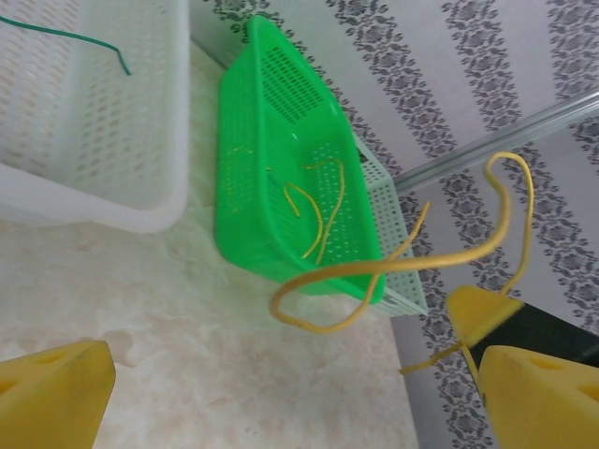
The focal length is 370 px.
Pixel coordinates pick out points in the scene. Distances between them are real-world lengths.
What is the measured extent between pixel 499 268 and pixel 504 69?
1.245ft

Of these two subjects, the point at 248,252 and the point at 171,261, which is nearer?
the point at 171,261

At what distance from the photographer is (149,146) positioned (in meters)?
0.248

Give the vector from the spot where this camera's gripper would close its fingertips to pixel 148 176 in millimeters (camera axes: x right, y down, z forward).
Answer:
(-94, -67, 142)

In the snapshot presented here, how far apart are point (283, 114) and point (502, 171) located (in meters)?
0.509

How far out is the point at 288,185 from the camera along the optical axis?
1.890 ft

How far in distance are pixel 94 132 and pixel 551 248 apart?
77.4 centimetres

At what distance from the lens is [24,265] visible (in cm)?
23.8

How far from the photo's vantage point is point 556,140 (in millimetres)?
753

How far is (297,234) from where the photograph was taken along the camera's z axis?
0.545 metres

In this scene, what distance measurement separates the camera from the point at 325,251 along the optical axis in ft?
1.815

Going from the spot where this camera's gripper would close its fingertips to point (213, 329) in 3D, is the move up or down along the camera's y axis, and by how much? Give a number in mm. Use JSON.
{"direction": "down", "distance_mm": 63}

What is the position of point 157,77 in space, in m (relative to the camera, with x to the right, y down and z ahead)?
(-0.102, -0.113, 0.276)

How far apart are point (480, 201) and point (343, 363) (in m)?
0.505

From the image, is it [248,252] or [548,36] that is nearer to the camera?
[248,252]

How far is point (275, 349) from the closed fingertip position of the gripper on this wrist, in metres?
0.341

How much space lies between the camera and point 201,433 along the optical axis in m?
0.300

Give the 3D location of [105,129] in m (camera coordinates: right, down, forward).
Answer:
(-0.141, -0.074, 0.275)

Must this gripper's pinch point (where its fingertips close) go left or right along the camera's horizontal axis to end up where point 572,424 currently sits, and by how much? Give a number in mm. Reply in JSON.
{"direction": "right", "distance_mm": 49}

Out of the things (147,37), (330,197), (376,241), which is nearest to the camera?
(147,37)

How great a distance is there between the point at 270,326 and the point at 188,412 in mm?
145

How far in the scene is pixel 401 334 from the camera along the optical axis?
802mm

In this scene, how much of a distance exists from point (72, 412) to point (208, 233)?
0.321 meters

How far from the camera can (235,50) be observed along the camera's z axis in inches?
22.75

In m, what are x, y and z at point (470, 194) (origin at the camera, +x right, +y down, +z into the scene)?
(0.398, -0.075, 0.824)

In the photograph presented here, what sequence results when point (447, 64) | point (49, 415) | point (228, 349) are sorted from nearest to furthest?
point (49, 415) < point (228, 349) < point (447, 64)
